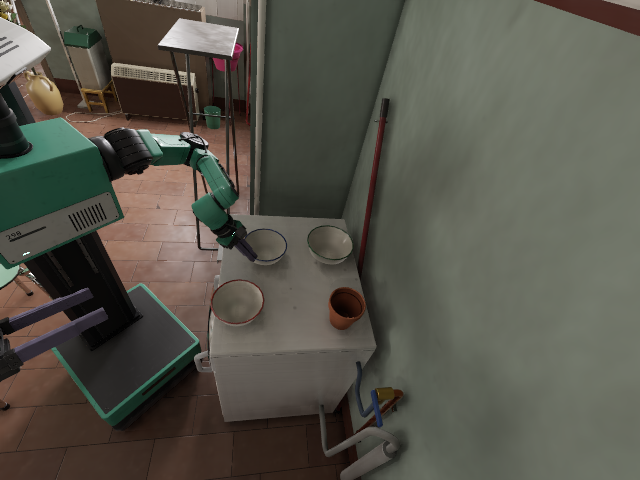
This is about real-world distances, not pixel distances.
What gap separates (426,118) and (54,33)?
11.497ft

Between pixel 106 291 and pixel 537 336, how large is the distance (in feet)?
4.21

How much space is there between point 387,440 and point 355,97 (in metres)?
1.09

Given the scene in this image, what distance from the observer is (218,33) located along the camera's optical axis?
1.42m

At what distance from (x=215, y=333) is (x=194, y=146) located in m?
0.57

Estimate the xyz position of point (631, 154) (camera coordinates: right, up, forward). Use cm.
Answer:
(35.4, 9.7, 34.9)

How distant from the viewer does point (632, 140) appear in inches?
13.70

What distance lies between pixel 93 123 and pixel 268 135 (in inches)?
96.36

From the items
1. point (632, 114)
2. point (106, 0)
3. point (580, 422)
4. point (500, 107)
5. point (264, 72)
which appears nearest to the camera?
point (632, 114)

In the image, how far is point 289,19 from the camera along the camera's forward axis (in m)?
0.92

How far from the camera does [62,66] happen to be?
283.6 cm

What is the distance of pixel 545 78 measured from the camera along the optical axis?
0.46 m

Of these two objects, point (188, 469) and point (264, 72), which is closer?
point (264, 72)

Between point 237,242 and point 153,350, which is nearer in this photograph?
point 237,242

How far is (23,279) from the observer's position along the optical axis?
1616 millimetres

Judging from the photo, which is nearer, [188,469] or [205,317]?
[188,469]

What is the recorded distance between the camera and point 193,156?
0.94 meters

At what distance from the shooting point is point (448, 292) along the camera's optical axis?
2.202 ft

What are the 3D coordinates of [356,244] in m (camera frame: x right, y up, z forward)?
(0.155, -0.019, 1.301)

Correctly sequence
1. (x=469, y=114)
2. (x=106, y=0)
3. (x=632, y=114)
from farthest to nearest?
1. (x=106, y=0)
2. (x=469, y=114)
3. (x=632, y=114)

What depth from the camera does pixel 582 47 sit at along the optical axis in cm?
40.5

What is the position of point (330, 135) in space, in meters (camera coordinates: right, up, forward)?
(0.041, 0.412, 1.210)

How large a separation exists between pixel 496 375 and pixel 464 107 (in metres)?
0.52
